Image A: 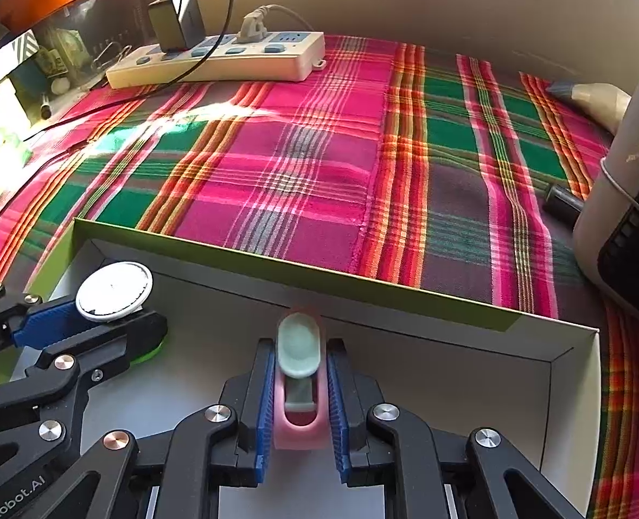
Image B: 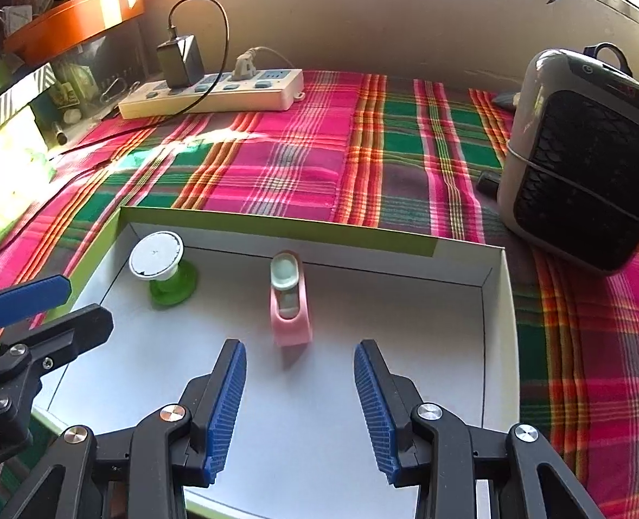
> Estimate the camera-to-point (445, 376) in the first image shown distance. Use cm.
approx. 12.2 centimeters
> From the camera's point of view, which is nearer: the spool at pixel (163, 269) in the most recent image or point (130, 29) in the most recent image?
the spool at pixel (163, 269) in the most recent image
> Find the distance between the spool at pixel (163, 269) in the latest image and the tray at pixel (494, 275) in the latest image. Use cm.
approx. 17.9 centimeters
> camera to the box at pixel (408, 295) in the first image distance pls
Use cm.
approx. 10.9 centimeters
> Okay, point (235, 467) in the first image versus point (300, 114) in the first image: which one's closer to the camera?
point (235, 467) in the first image
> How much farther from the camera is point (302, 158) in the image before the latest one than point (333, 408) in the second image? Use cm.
5.2 centimeters
